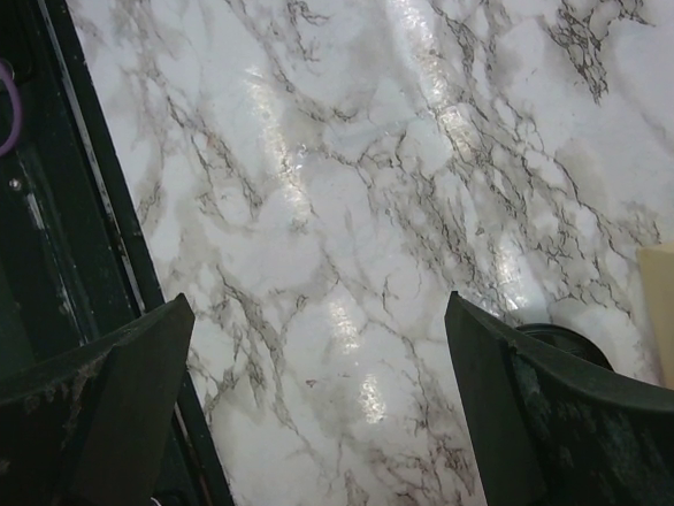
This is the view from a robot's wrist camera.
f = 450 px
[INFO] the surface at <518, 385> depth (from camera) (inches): 3.6
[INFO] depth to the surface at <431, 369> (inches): 14.0
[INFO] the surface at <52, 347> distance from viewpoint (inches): 17.2
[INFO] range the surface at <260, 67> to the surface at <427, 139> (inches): 5.8
